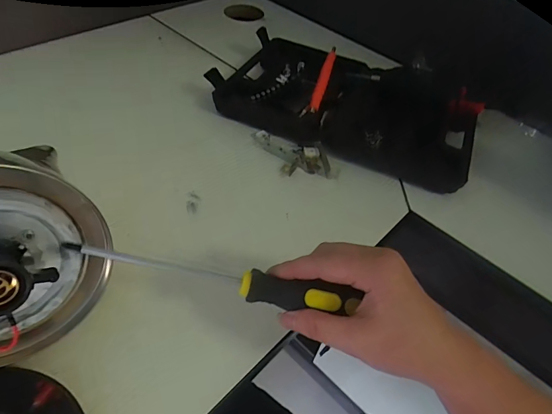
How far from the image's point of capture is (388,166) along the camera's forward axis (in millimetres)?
467

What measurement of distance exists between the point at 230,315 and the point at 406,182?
0.272 meters

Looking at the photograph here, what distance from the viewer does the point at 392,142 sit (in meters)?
0.481

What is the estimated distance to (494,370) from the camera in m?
0.246

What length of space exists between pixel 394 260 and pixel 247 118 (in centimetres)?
33.1

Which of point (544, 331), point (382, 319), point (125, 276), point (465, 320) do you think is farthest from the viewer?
point (465, 320)

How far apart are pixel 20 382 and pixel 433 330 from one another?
0.280 m

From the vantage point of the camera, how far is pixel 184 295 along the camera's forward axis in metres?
0.337

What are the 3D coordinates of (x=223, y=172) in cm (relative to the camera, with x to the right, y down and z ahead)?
(-6.4, -4.1, 45.0)

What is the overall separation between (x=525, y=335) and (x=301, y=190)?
308 mm

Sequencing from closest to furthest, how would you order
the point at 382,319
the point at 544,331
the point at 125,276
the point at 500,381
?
1. the point at 382,319
2. the point at 500,381
3. the point at 125,276
4. the point at 544,331

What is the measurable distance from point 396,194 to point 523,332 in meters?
0.213

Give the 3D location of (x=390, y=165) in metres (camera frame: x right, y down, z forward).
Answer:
(0.144, -0.052, 0.467)

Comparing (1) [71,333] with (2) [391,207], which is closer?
(1) [71,333]

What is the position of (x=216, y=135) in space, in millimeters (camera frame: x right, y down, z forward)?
(-77, -93, 480)

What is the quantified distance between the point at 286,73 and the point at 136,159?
27.2 cm

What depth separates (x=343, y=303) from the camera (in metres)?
0.251

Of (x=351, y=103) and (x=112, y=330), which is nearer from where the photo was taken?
(x=112, y=330)

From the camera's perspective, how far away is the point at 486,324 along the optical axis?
467 mm

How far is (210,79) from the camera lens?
19.79 inches

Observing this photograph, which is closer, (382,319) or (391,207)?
(382,319)

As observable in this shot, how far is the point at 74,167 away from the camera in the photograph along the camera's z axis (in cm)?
41.9

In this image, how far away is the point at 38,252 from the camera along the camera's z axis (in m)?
0.257
